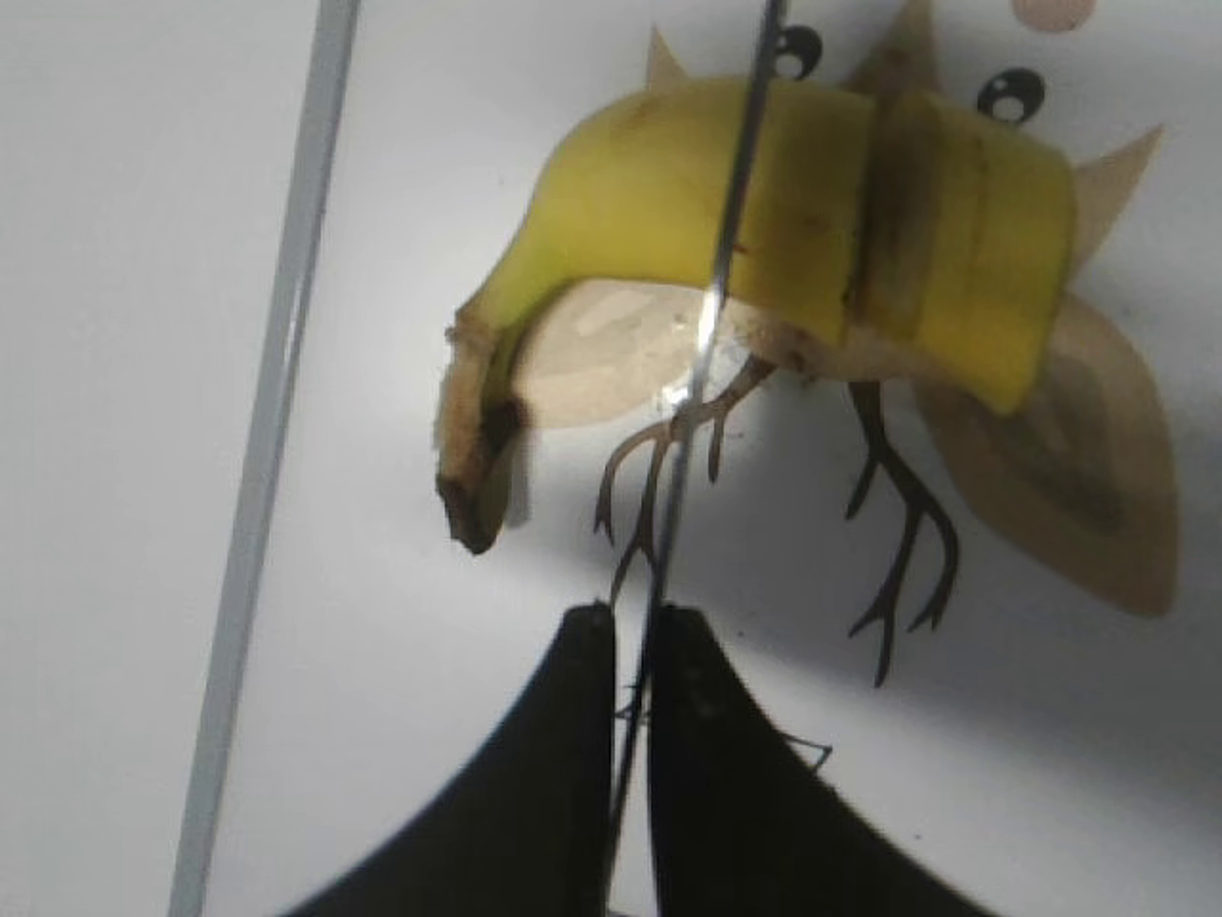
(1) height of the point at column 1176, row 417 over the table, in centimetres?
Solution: 0.0 cm
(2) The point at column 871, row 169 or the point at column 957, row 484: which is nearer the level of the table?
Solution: the point at column 957, row 484
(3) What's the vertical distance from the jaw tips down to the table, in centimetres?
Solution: 6.8 cm
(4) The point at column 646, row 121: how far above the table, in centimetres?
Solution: 2.6 cm
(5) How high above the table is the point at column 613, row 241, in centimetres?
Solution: 2.5 cm
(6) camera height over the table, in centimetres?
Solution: 18.1 cm
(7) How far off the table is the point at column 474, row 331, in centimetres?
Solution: 1.6 cm
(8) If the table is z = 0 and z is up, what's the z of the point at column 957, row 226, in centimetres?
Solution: 3.0 cm
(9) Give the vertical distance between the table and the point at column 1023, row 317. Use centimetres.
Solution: 2.8 cm
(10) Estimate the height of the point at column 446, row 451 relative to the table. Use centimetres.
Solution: 2.0 cm
